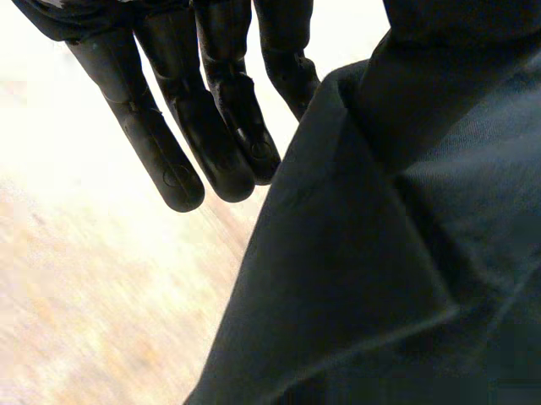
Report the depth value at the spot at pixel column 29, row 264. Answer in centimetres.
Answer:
61.7 cm from the camera.
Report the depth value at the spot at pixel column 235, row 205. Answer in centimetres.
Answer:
73.3 cm from the camera.
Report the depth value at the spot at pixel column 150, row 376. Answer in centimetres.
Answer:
60.5 cm from the camera.
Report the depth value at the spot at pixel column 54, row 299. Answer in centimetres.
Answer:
60.9 cm from the camera.
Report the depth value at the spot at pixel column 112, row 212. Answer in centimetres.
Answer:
67.5 cm from the camera.
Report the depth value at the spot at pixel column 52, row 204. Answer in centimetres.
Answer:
65.6 cm from the camera.
